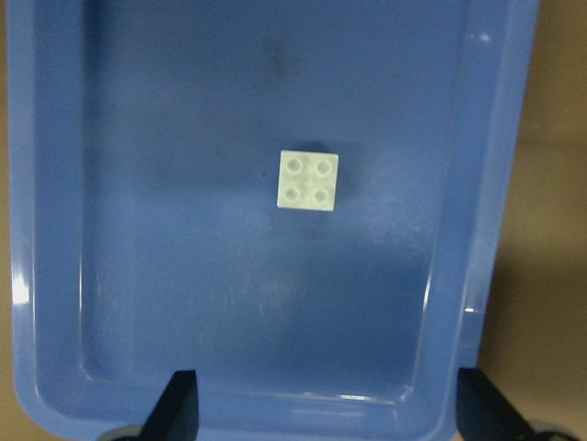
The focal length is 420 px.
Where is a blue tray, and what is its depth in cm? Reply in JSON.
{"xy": [328, 325], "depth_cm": 28.6}
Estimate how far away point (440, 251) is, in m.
0.269
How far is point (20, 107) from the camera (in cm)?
22.5
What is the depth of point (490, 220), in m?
0.233
